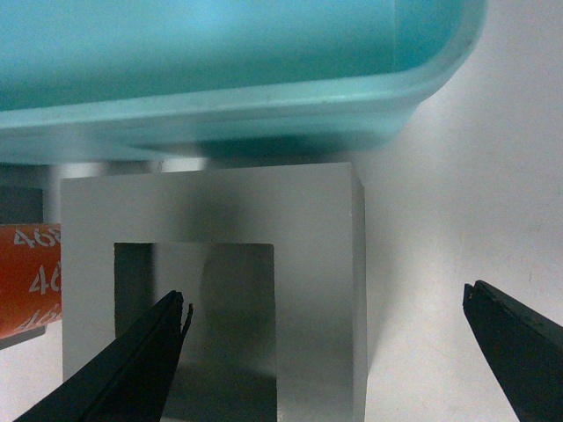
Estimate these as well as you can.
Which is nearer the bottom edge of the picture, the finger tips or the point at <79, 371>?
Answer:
the point at <79, 371>
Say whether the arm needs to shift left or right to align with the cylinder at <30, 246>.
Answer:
left
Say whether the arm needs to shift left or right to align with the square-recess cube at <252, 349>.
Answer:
left
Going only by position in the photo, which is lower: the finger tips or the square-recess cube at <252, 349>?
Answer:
the square-recess cube at <252, 349>
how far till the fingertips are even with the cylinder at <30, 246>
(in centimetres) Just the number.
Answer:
3.8
